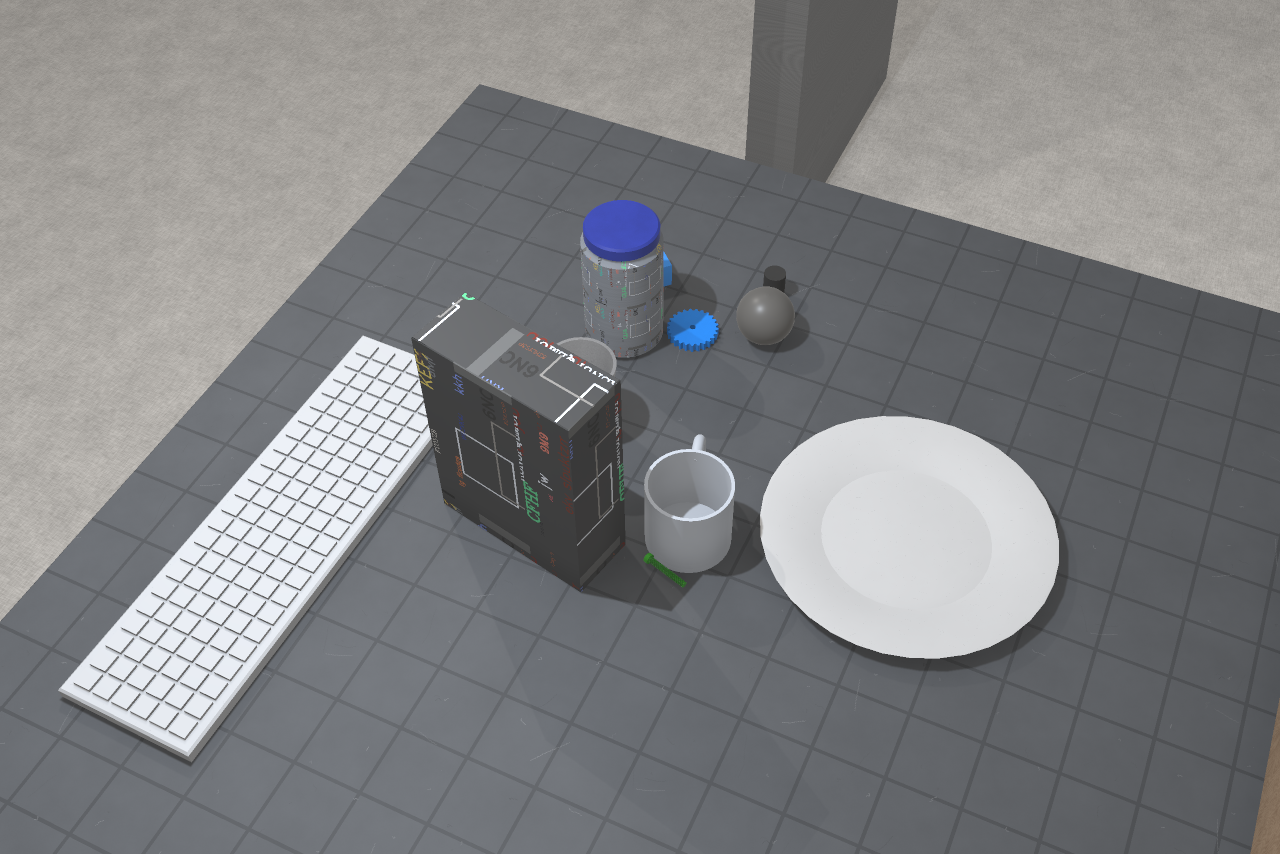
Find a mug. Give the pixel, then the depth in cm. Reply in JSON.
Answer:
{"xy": [689, 496], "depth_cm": 120.2}

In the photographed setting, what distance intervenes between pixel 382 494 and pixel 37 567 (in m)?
1.068

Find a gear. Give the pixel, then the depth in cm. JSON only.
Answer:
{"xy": [692, 330], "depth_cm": 133.7}

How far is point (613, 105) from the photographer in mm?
2726

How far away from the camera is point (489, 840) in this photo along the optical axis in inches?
39.91

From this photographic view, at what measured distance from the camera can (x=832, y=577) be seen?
115.3 cm

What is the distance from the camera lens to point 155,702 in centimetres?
107.1

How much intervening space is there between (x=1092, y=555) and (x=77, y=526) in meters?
1.537

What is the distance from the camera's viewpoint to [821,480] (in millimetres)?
1216

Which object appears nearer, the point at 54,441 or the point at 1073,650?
the point at 1073,650

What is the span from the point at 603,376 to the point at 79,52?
2.295 meters

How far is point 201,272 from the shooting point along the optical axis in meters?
2.428

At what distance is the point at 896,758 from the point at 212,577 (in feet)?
1.911

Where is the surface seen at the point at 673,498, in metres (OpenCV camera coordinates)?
(0.030, 0.063, 1.200)

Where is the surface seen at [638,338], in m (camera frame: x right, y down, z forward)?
(-0.001, -0.085, 1.302)

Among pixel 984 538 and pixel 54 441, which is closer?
pixel 984 538

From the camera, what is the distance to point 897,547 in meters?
1.175

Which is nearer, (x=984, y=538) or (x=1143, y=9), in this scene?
(x=984, y=538)

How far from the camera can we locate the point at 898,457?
1.233 meters
